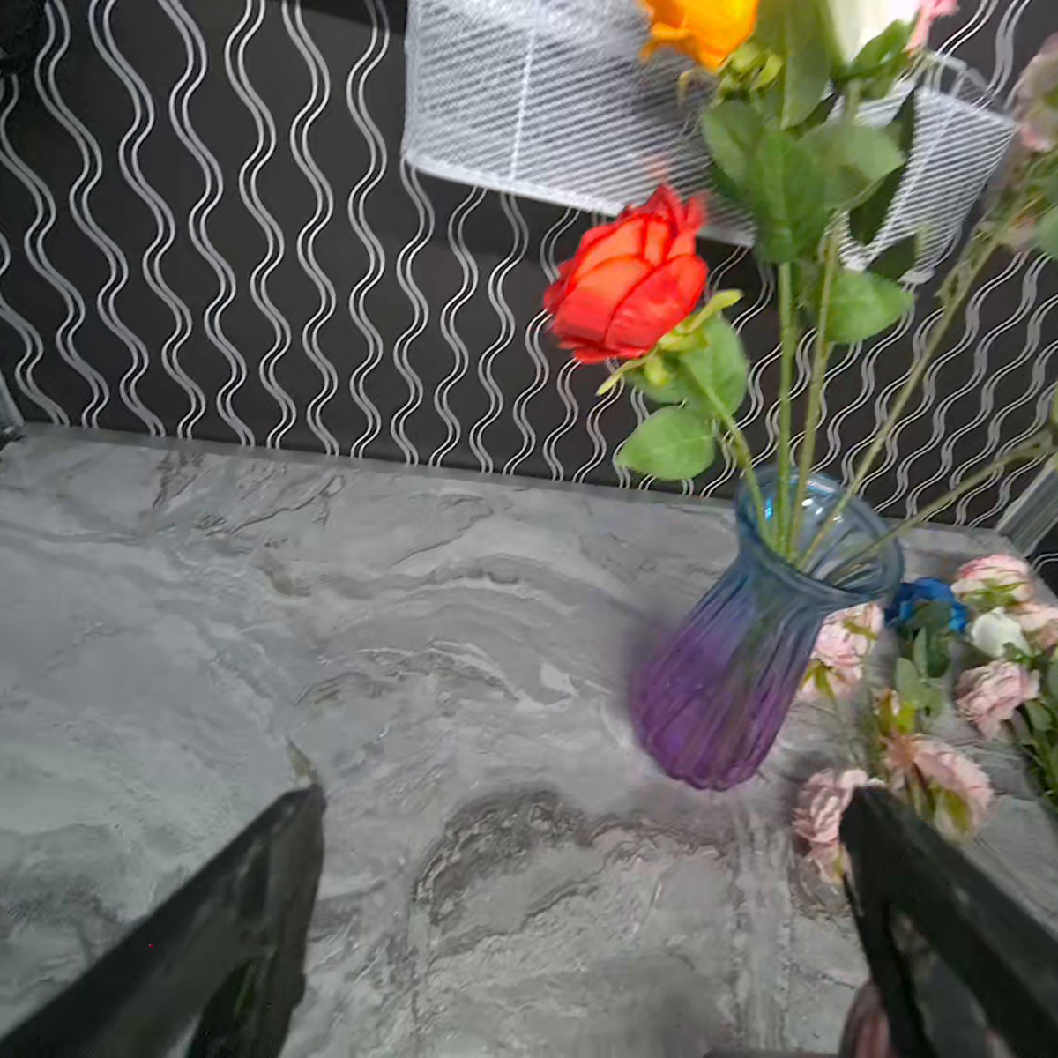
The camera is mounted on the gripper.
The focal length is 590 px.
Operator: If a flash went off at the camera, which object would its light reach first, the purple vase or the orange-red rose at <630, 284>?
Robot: the orange-red rose
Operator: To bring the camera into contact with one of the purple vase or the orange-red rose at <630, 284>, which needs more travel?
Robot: the purple vase
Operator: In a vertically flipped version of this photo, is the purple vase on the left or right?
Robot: right
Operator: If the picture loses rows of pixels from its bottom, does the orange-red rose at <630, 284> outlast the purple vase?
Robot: yes
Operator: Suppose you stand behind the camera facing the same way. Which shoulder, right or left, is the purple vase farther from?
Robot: left
